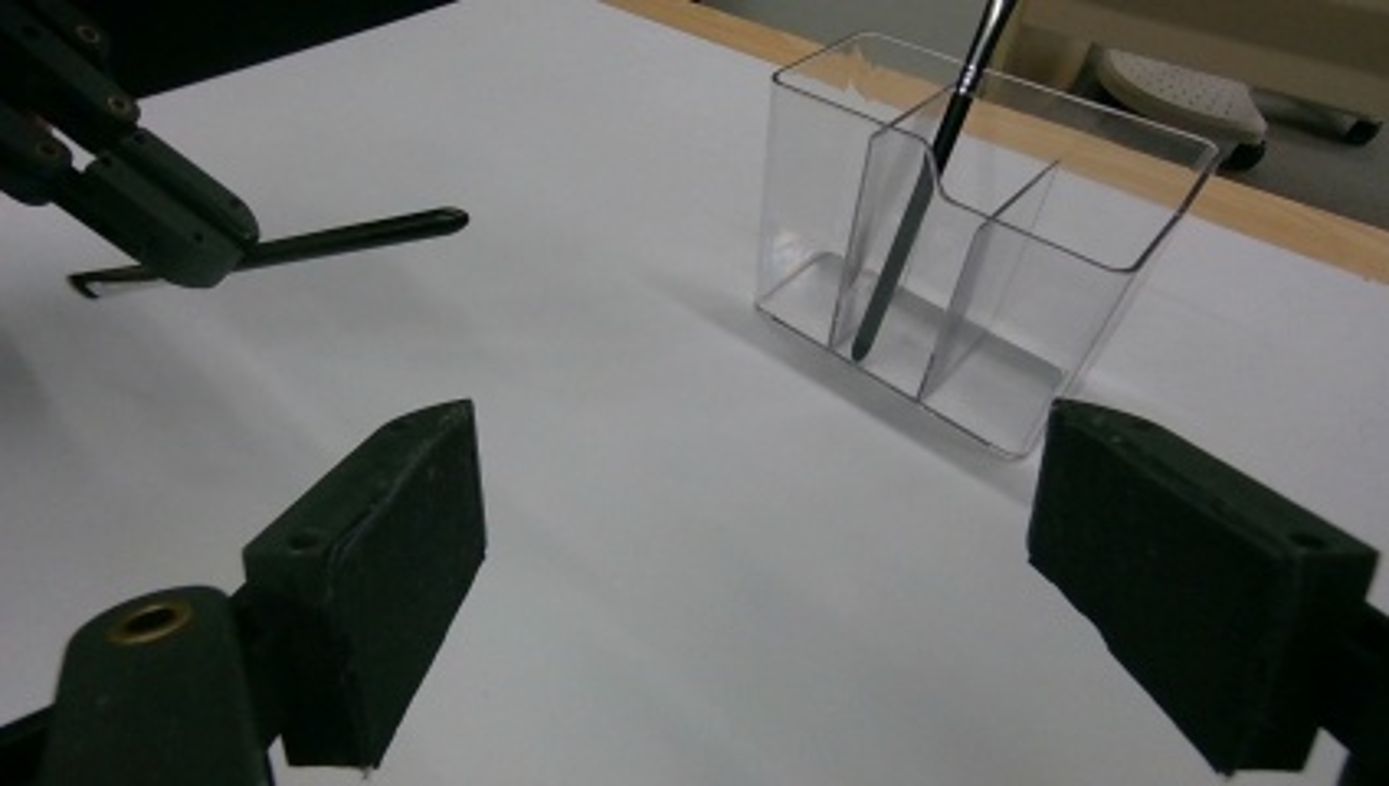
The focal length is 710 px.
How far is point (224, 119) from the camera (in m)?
0.42
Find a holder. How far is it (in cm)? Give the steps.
Location: (1069, 185)
Edge pixels: (773, 105), (1121, 308)
Span in pixels = √((1121 - 773)² + (308 - 105)²) = 403 px
True span ≈ 12.6 cm
Depth = focal length × true span / span in pixels = 710 × 12.6 / 403 = 22.2 cm
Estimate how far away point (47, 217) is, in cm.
35.2
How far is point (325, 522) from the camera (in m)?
0.07
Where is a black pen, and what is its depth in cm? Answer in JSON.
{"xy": [905, 234], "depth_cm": 23.1}
